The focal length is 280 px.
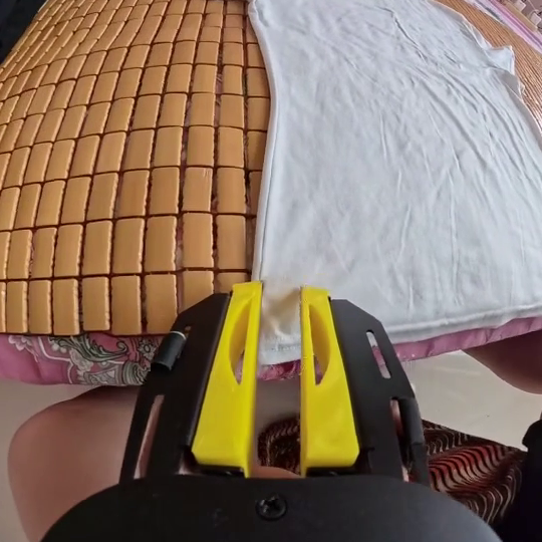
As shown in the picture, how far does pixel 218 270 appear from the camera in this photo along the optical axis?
8.18 inches

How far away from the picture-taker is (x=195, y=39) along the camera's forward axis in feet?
0.862

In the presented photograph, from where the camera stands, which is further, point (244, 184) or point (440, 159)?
point (440, 159)

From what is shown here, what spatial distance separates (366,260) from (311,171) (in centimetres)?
9.2

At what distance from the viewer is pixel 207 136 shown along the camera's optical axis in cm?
23.4

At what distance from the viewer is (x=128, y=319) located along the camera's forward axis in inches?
7.48

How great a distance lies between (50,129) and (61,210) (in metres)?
0.102

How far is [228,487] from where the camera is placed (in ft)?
0.155

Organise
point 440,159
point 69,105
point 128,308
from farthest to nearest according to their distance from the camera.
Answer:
point 440,159 > point 69,105 > point 128,308

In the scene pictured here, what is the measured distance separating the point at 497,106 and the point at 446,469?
59.9 cm

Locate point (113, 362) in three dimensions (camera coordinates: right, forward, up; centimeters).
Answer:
(-13.0, 20.4, -7.4)

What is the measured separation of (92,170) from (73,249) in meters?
0.074

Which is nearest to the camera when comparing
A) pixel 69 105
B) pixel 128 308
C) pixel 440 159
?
pixel 128 308

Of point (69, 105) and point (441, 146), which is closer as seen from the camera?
point (69, 105)

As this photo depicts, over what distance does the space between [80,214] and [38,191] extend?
6.1 cm

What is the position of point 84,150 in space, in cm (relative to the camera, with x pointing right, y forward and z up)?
(-17.5, 21.8, 11.4)

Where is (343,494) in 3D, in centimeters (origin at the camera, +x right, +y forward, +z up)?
(1.4, 4.5, -4.5)

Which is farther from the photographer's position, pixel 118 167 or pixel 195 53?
pixel 195 53

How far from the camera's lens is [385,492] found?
44mm

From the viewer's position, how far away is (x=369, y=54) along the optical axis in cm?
30.5

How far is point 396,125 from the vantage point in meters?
0.276

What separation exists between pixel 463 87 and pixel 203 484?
0.545 metres

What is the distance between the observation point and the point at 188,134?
9.12 inches
